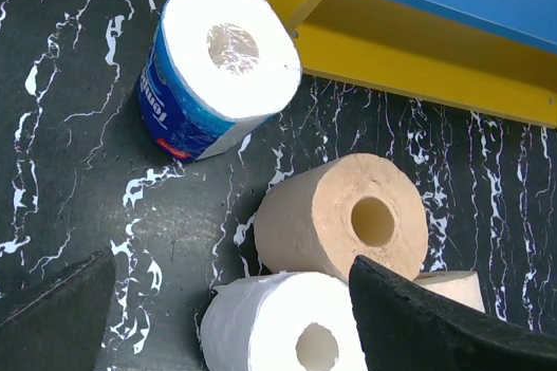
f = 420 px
Operator: Can the hand, opened 5 cm, get around the round tan paper roll near column 353, row 206? Return a boolean.
Robot: False
Operator: What depth would a depth sensor at the camera report for the white roll near column 278, row 333? No need to be exact.
Robot: I'd say 28 cm.
Operator: distance camera the round tan paper roll near column 353, row 206
No need to be exact.
Robot: Depth: 33 cm.
